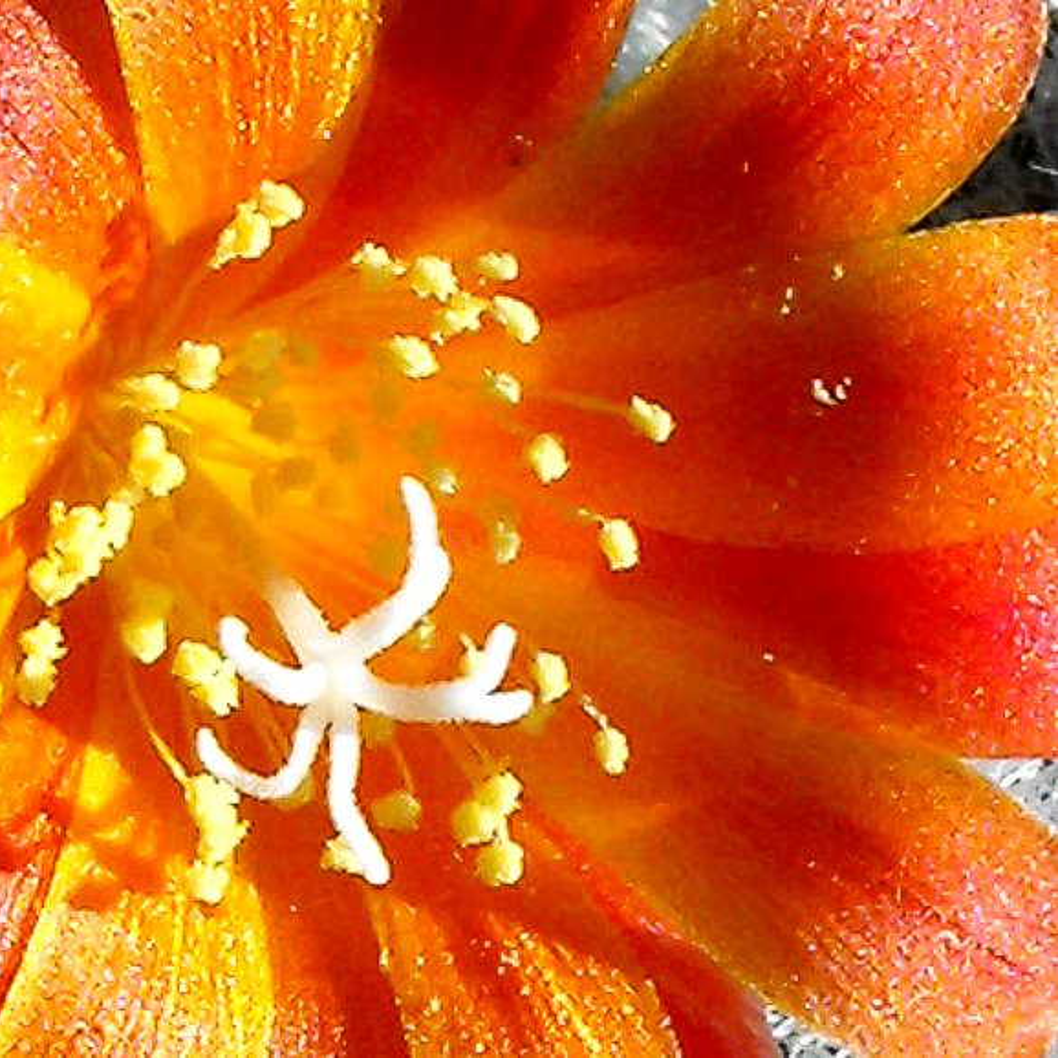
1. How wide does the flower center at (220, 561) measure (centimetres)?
1.6 cm
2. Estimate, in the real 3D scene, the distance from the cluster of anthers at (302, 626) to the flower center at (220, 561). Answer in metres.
0.006 m
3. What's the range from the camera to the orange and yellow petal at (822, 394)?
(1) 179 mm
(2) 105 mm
(2) 105 mm
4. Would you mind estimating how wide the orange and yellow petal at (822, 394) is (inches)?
0.3 in
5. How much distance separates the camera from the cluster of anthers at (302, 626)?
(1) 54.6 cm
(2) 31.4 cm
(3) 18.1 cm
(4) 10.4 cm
(4) 10.4 cm
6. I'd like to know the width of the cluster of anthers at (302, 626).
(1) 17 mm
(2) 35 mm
(1) 17 mm
